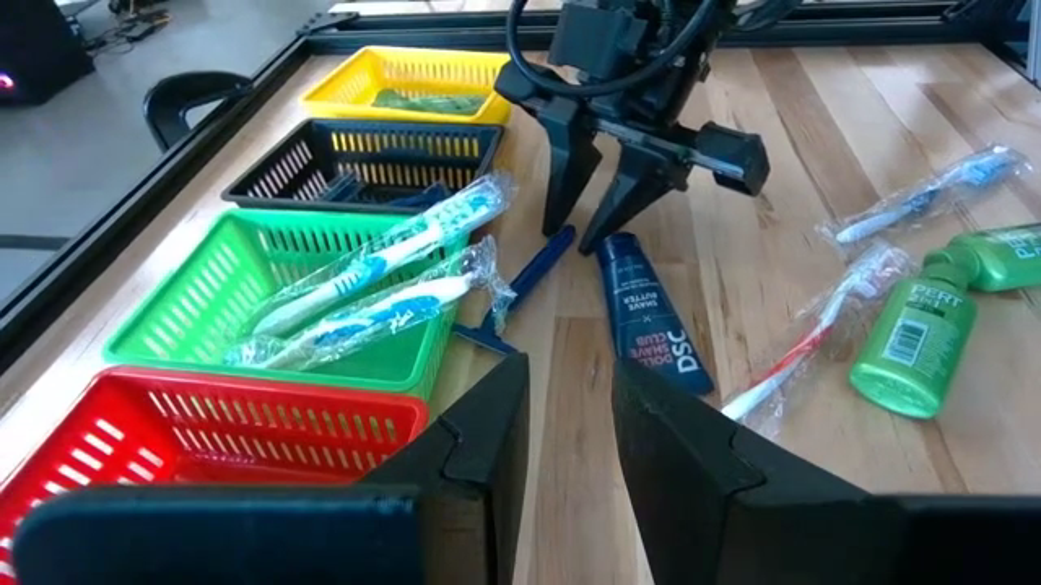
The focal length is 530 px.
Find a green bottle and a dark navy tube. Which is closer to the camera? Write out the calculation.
Green bottle: pixel (908, 358), depth: about 24.3 cm
Dark navy tube: pixel (653, 340), depth: about 27.6 cm
Compare the depths: 24.3 < 27.6
Closer: green bottle
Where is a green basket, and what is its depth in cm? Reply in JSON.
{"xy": [265, 246], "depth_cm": 31.6}
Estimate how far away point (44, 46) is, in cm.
277.1
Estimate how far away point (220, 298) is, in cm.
29.6
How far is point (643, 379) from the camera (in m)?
0.092
